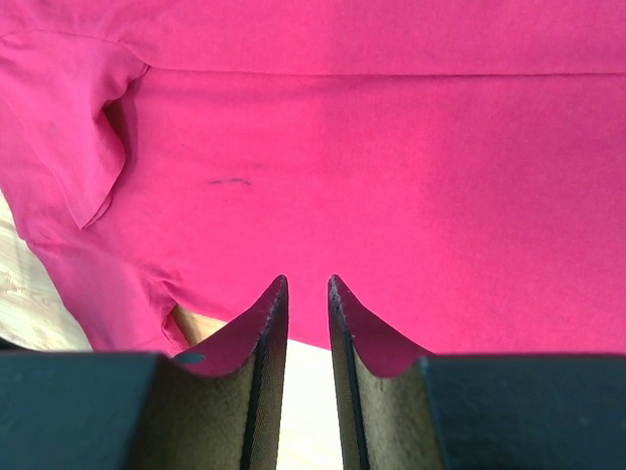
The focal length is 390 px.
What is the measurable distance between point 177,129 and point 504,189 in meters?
0.220

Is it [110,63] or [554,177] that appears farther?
[110,63]

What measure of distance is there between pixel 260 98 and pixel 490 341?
20.5 cm

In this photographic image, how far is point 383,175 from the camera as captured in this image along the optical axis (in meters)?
0.228

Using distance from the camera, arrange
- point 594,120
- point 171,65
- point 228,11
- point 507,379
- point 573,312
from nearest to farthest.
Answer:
point 507,379, point 594,120, point 573,312, point 228,11, point 171,65

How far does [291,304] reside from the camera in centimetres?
28.9

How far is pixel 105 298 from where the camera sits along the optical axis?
0.392 m

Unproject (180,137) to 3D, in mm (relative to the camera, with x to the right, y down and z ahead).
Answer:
(-97, -71, 284)

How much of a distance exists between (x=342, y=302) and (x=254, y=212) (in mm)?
173

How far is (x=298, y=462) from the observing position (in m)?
0.344

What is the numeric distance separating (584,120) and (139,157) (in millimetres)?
294

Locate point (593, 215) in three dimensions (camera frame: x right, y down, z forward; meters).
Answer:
(0.137, -0.010, 0.189)

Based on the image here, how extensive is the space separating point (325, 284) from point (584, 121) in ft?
0.566

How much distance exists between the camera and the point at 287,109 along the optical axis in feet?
0.790

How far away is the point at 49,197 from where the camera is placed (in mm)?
379

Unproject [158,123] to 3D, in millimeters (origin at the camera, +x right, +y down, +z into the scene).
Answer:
(-115, -83, 289)

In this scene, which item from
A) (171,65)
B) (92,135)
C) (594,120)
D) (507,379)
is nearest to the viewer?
(507,379)

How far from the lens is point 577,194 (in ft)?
0.621

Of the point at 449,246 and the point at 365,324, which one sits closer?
the point at 365,324

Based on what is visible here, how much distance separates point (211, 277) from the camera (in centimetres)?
31.6

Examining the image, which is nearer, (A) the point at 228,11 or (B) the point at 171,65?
(A) the point at 228,11

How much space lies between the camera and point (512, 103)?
189 millimetres

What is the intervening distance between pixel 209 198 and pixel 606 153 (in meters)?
0.241
